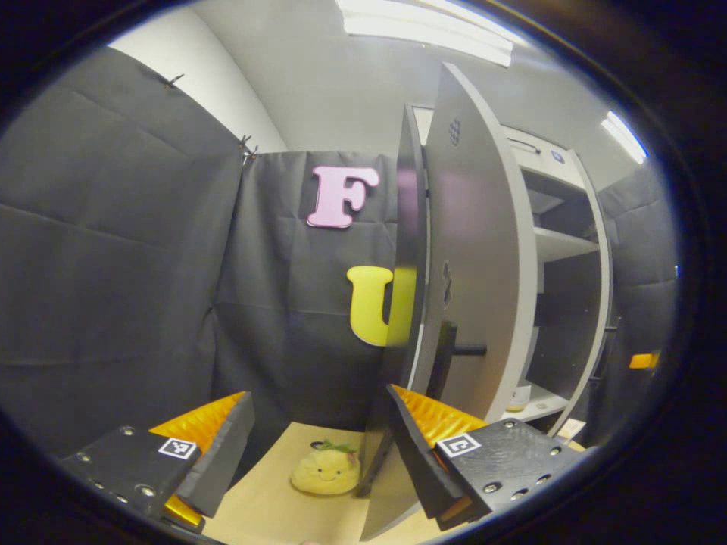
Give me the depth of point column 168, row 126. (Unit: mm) 494 millimeters
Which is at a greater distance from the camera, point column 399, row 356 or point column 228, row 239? Point column 228, row 239
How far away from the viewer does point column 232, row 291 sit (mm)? 914 millimeters
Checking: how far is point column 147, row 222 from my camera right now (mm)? 515 millimeters
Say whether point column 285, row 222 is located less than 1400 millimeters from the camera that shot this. Yes
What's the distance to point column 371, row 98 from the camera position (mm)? 1987 millimeters
